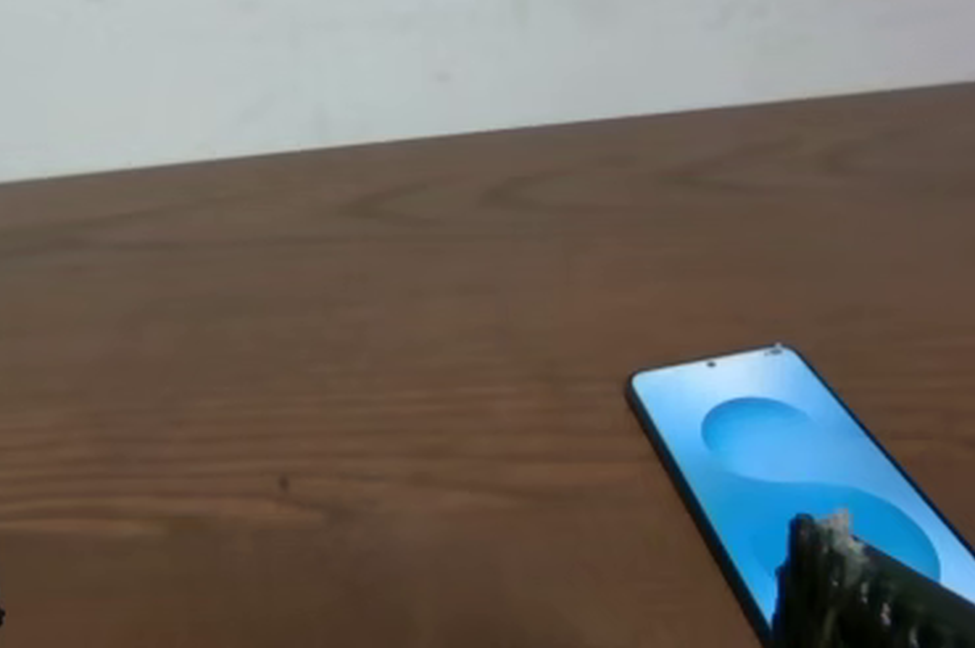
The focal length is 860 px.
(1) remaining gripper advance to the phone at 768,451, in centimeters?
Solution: 18.0 centimeters.
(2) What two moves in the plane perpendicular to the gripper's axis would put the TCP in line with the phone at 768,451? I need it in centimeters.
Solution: 13.7 centimeters right and 12.4 centimeters down.
